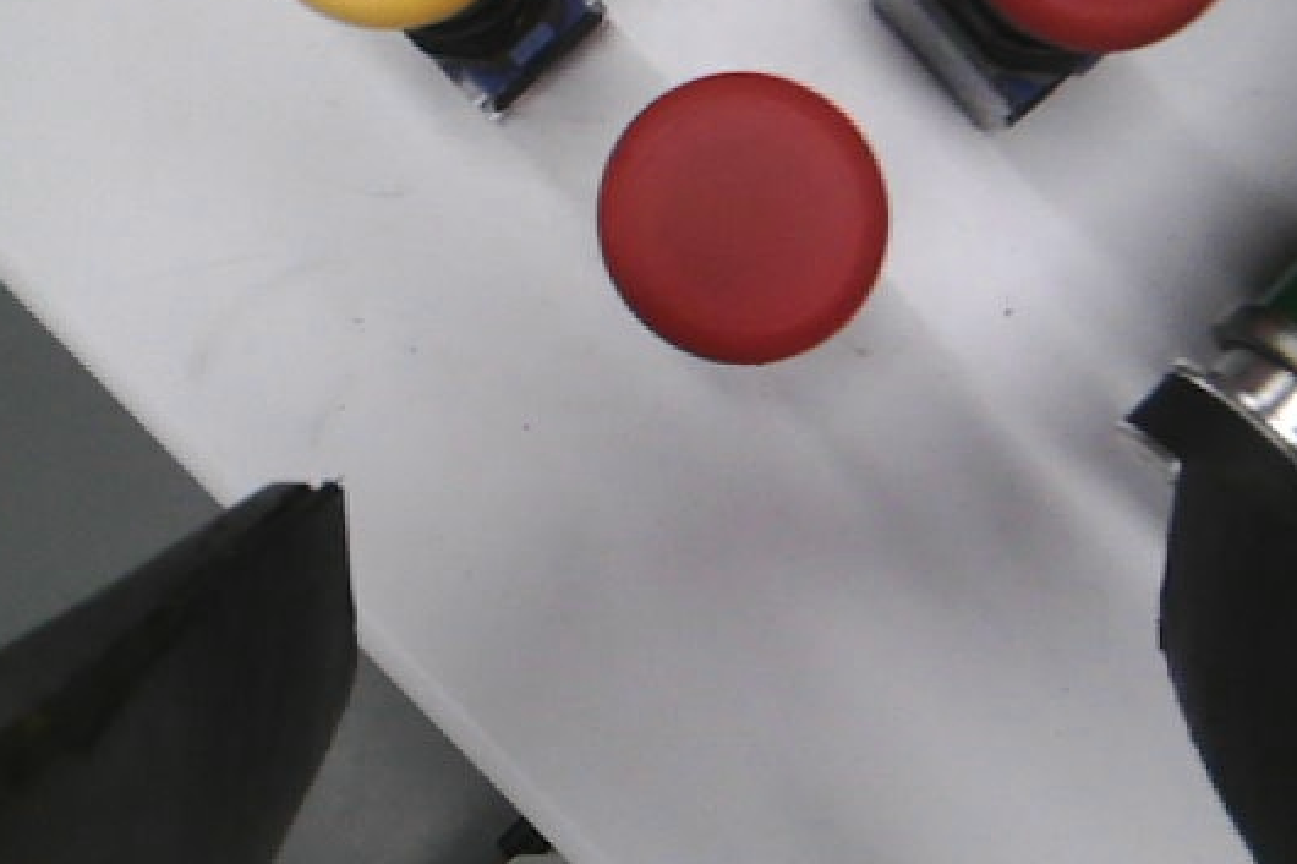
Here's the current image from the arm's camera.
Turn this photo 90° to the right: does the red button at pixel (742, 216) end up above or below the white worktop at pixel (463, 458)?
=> Below.
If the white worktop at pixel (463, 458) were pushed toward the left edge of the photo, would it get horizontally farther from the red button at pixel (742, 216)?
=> Yes.
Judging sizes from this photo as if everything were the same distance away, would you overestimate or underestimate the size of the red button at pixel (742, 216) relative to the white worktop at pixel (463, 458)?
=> Overestimate.
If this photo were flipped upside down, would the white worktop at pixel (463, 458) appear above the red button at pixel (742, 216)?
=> Yes.
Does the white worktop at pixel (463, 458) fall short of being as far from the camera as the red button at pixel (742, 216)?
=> No.
